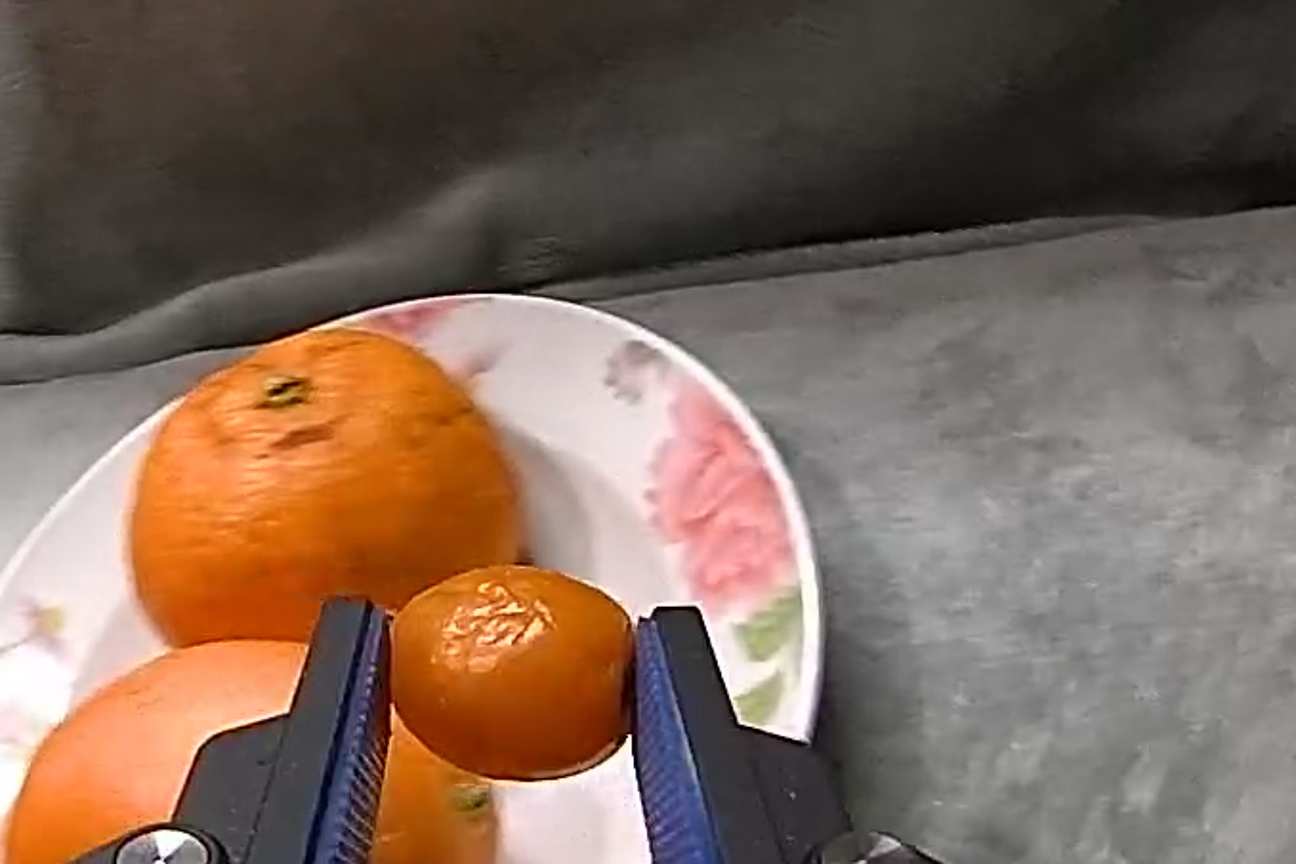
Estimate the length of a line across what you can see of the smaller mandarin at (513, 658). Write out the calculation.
Actual size ≈ 2.4 cm
Endpoints: (513, 565), (513, 781)
Apparent size = 781 - 565 = 216 px
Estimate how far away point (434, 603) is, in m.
0.129
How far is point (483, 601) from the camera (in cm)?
12.5
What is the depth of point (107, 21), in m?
0.264
